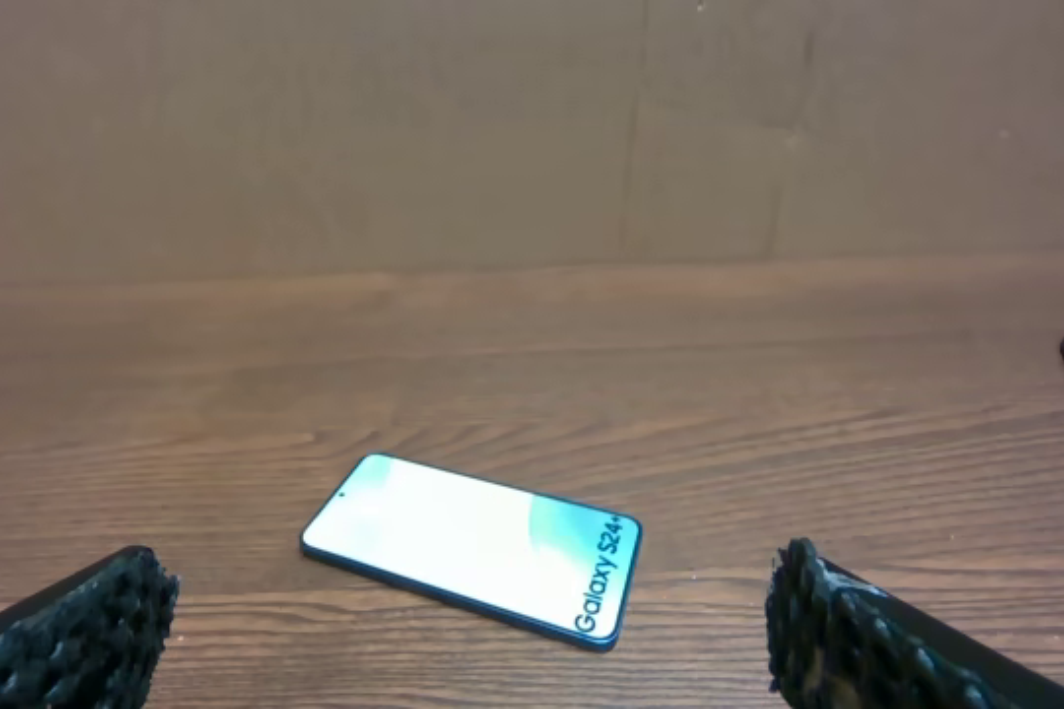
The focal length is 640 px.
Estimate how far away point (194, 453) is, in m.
0.384
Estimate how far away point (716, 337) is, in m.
0.490
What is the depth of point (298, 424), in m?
0.407
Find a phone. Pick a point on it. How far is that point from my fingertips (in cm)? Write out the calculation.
Where the fingertips would meet: at (472, 582), depth ~ 9.5 cm
Phone: at (519, 554), depth ~ 30.0 cm
Ahead = object depth - fingertip depth = 30.0 - 9.5 = 20.5 cm
Right of the fingertips ~ 2.0 cm
Down from the fingertips ~ 5.9 cm
Total distance = sqrt(ahead**2 + right**2 + down**2) = sqrt(20.5**2 + 2.0**2 + 5.9**2) = 21.4 cm
